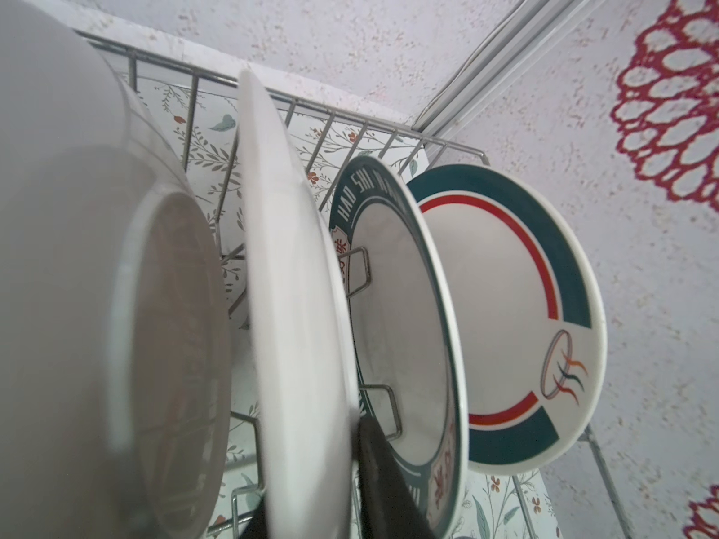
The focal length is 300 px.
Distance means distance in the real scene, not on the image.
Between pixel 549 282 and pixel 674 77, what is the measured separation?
0.288 m

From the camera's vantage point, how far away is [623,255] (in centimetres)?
33.2

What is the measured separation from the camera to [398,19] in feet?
1.062

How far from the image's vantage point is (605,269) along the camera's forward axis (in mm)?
345

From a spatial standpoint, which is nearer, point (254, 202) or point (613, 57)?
point (254, 202)

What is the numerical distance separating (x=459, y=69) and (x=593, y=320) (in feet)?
1.276

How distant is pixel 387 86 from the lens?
404mm

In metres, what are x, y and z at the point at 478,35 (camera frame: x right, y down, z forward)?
(0.143, -0.267, 0.376)

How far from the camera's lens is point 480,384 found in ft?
0.646

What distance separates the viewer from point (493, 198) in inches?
7.06

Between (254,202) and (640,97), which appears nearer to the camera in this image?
(254,202)

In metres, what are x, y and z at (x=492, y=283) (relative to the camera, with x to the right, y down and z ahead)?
(0.079, 0.008, 0.187)

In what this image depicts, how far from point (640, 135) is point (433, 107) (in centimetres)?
23.8

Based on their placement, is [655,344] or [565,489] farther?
[565,489]

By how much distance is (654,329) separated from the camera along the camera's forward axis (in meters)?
0.319

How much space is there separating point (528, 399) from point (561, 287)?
0.201ft

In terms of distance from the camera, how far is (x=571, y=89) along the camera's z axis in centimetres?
35.2

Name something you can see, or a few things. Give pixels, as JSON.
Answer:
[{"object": "white plate", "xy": [296, 280]}]
